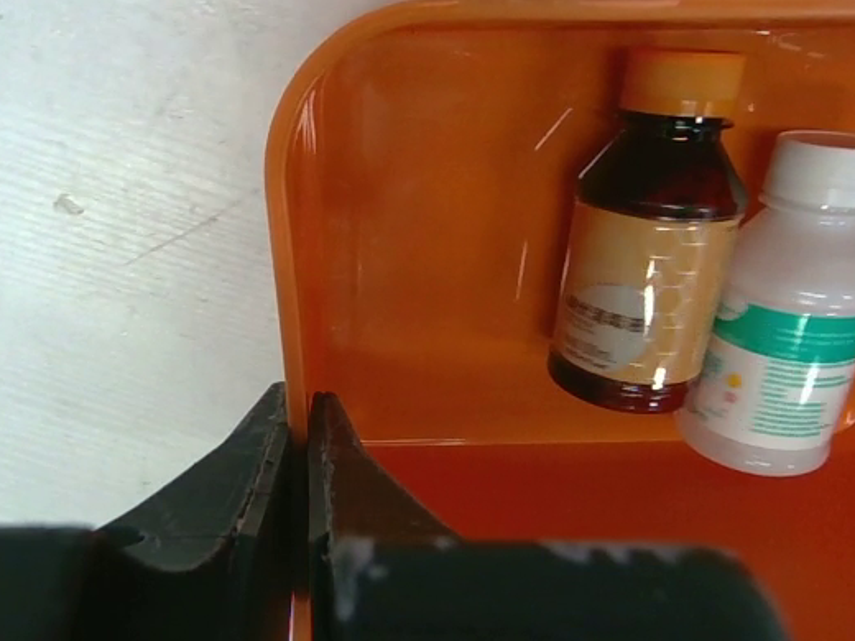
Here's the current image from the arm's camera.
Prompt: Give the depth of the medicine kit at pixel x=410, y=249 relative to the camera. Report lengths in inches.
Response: I'd estimate 8.7in.

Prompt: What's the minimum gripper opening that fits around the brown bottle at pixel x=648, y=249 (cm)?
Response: Around 4.2cm across.

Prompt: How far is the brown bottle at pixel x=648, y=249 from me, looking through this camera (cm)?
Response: The brown bottle at pixel x=648, y=249 sits about 18.5cm away.

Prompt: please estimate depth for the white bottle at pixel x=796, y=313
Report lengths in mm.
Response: 187mm or so.

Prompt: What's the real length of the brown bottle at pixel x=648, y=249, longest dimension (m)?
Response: About 0.096m, I think.

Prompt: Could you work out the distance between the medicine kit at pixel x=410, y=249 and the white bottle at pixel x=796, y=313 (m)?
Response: About 0.107m.

